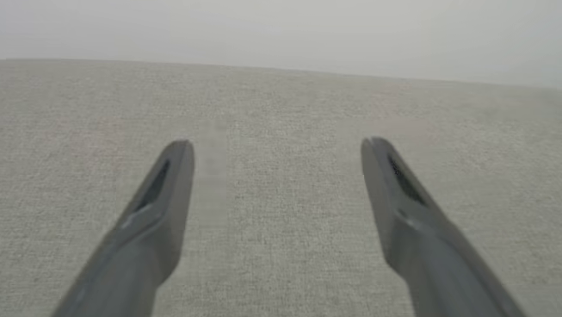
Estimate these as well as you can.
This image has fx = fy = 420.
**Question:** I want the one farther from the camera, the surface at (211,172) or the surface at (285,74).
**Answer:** The surface at (285,74)

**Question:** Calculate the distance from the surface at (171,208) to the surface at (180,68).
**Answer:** Around 15.1 in

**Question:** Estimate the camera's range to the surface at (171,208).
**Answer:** Around 3.4 in

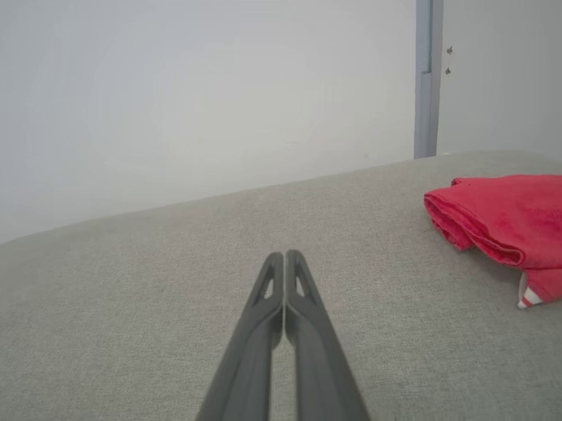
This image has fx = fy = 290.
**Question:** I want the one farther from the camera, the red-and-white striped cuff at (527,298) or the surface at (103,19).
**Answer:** The surface at (103,19)

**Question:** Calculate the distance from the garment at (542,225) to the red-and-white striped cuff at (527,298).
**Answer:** Around 2.8 in

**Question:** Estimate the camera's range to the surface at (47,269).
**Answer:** Around 16.3 in

